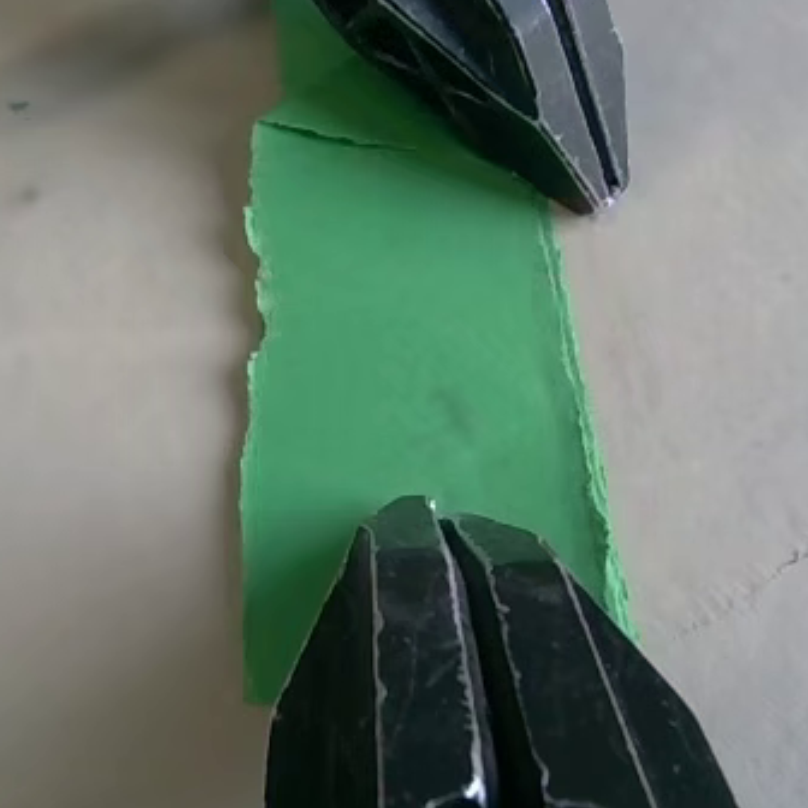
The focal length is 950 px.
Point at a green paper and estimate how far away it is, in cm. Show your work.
Pixel: (412, 369)
Opposite edges: (265, 333), (570, 325)
Size in the image = sqrt((570 - 265)^2 + (333 - 325)^2) = 305 px
True size: about 3.9 cm
Distance from the camera = focal length * true size / size in the image = 950 * 3.9 / 305 = 12.1 cm
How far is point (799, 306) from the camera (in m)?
0.12
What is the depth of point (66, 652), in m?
0.10
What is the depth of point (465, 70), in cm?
11.6
